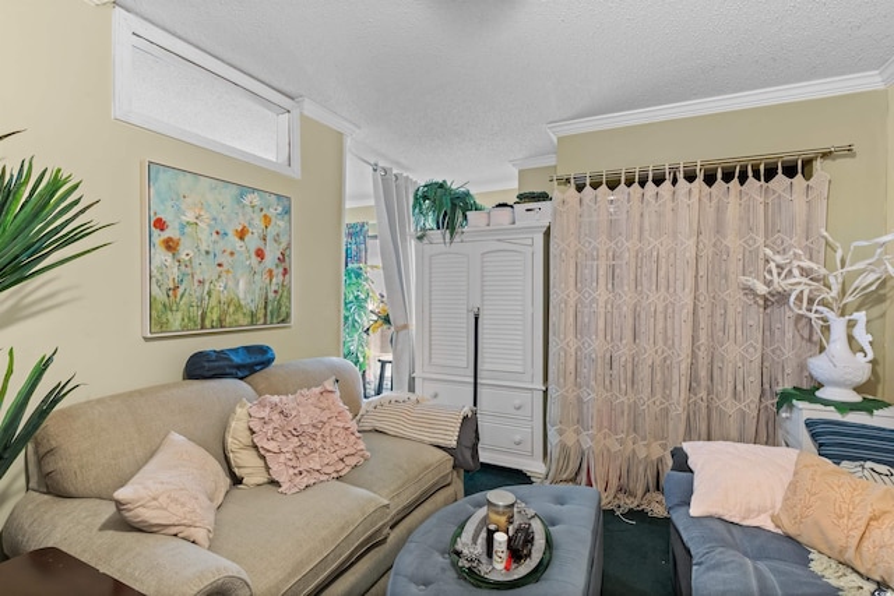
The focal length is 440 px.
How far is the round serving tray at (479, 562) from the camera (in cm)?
143.0
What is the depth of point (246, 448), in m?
1.83
